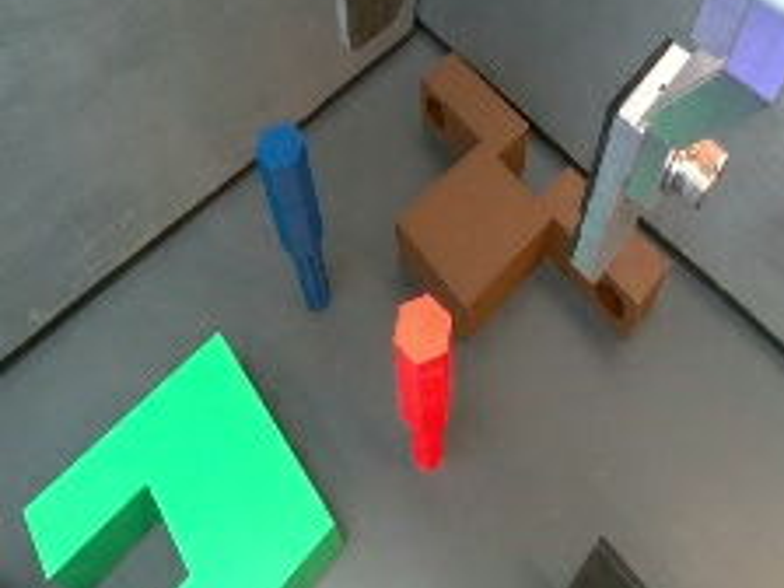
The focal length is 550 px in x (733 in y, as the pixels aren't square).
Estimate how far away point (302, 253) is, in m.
0.281
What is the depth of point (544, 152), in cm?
38.3
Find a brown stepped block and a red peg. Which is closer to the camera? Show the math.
Brown stepped block: pixel (477, 232), depth ≈ 31.1 cm
Red peg: pixel (425, 351), depth ≈ 20.0 cm
Compare the depths: 20.0 < 31.1
Answer: red peg
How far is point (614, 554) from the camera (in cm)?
22.8
